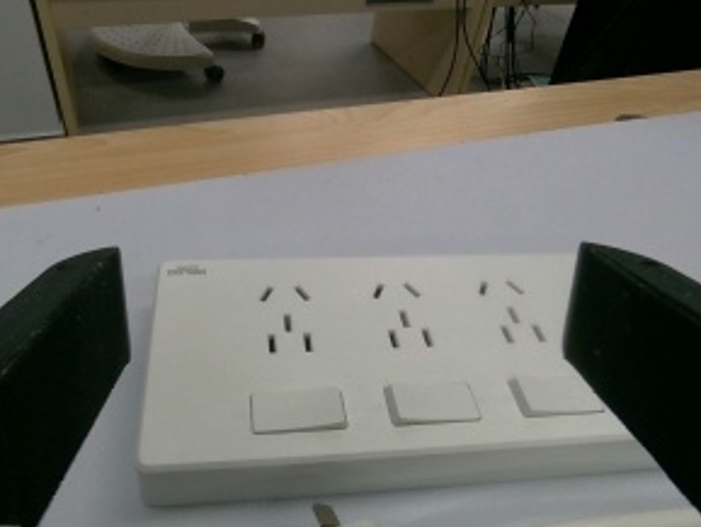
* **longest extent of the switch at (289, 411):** 2.8 cm.
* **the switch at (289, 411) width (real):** 1.2 cm.
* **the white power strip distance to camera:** 17.9 cm.
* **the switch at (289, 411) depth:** 16.5 cm.
